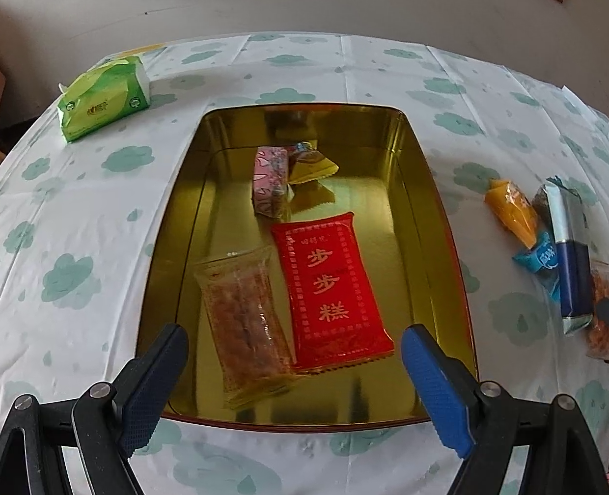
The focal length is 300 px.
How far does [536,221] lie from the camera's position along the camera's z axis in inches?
7.91

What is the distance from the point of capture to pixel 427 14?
818mm

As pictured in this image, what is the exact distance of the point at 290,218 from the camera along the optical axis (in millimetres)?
235

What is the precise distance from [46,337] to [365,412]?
0.255m

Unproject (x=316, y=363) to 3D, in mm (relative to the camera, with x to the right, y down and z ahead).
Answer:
(7, 68, 170)

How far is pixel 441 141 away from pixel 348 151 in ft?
0.362

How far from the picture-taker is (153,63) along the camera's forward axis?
42.8cm

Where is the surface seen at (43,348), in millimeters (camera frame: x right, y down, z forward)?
(-216, 85, 172)

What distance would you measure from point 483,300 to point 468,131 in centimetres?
21.5

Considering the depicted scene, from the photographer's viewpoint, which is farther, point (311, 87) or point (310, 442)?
point (311, 87)

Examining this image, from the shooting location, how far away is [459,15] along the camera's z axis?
785 millimetres

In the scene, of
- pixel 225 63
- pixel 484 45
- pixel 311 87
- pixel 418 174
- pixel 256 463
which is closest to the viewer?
pixel 256 463

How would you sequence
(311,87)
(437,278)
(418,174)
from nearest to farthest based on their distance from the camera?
1. (437,278)
2. (418,174)
3. (311,87)

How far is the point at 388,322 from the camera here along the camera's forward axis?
0.628ft

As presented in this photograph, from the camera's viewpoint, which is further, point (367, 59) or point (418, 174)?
point (367, 59)

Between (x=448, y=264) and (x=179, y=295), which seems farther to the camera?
(x=179, y=295)

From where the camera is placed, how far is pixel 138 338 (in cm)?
13.5

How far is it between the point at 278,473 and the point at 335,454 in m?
0.035

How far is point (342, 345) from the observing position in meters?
0.173

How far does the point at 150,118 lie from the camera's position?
0.323 meters

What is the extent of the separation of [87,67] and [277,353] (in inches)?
69.37

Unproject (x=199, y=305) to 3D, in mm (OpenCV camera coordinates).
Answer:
(-72, 40, 196)

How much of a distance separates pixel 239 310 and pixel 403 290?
112mm
